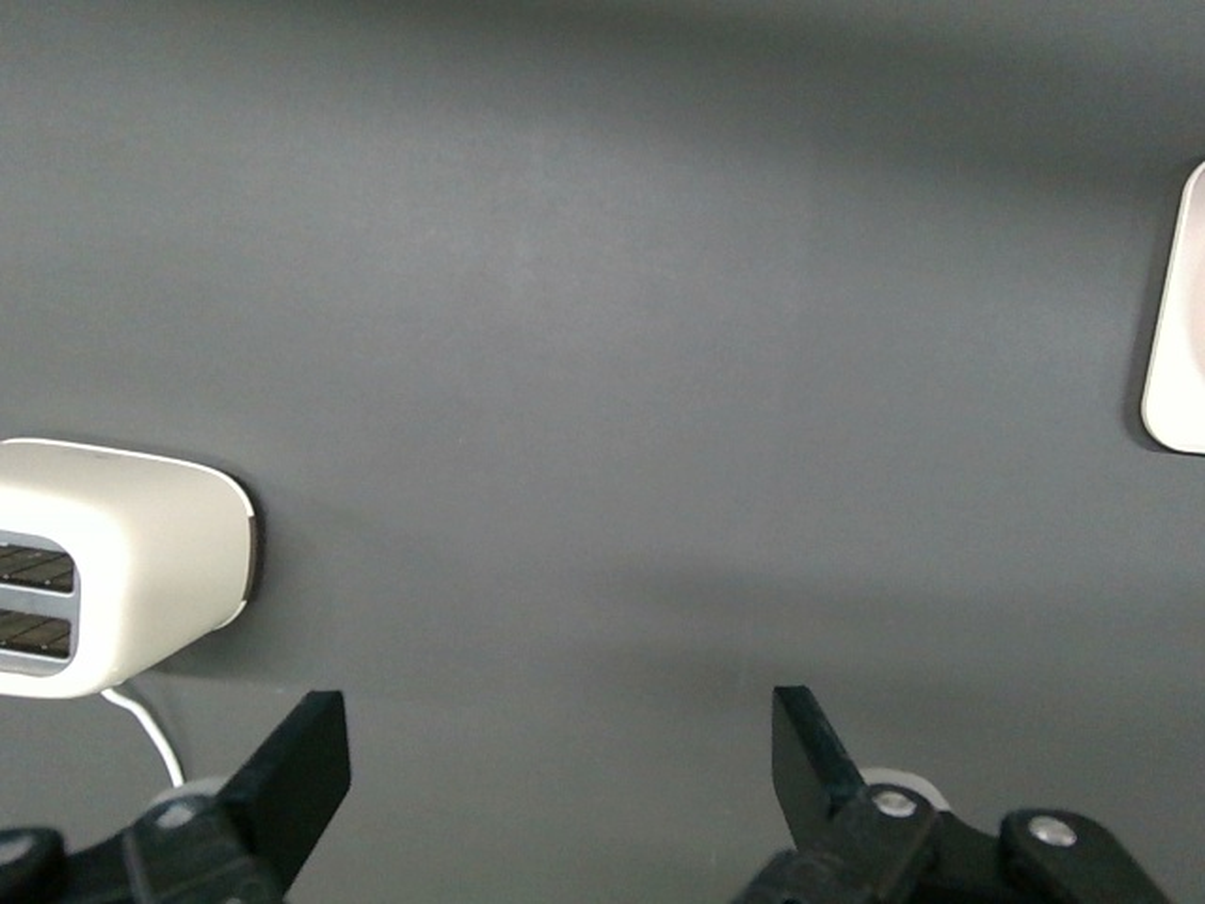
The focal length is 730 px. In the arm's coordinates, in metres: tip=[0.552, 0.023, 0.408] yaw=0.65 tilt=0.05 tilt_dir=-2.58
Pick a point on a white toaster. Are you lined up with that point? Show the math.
White toaster: at (113, 565)
Going straight down, the gripper lands at: (621, 495)
Offset right in the image ~ -0.299 m
Offset up in the image ~ -0.019 m
Image right, in the arm's axes = (cos(yaw), sin(yaw)) = (cos(0.65), sin(0.65)) = (0.796, 0.605)
Image up, in the arm's axes = (-sin(yaw), cos(yaw)) = (-0.605, 0.796)
Move = offset right * image right + offset up * image up = -0.299 * (0.796, 0.605) + (-0.019) * (-0.605, 0.796) = (-0.227, -0.196) m
Target = tip + move = (0.552, 0.023) + (-0.227, -0.196) = (0.325, -0.173) m
Distance to move = sqrt((-0.227)**2 + (-0.196)**2) = 0.300 m
Lined up (within 0.02 m)? 0.300 >= 0.02, so no
